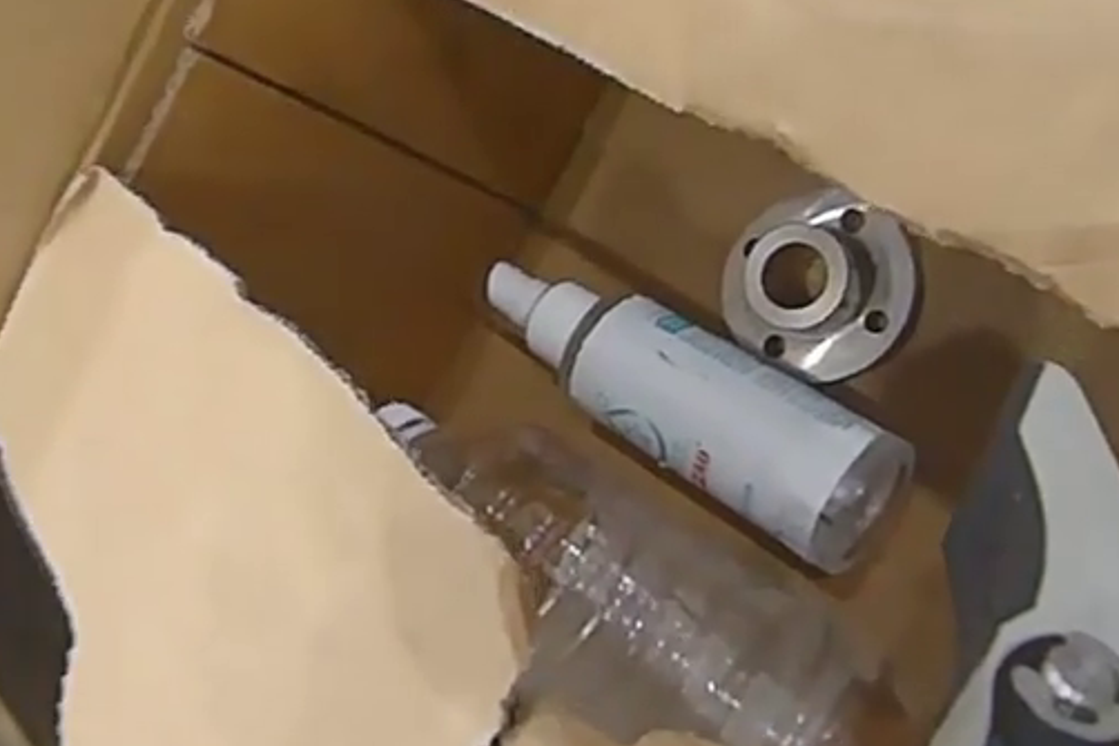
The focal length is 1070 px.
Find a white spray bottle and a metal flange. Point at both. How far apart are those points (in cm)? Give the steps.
White spray bottle: pixel (694, 408), depth ≈ 28.8 cm
Metal flange: pixel (814, 277), depth ≈ 30.9 cm
Offset across the image ≈ 5.4 cm
Depth offset = 30.9 - 28.8 = 2.1 cm
Total distance = √(offset across the image² + depth offset²) = √(5.4² + 2.1²) = 5.8 cm
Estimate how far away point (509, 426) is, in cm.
35.8
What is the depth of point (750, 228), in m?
0.317
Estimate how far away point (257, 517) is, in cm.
19.4
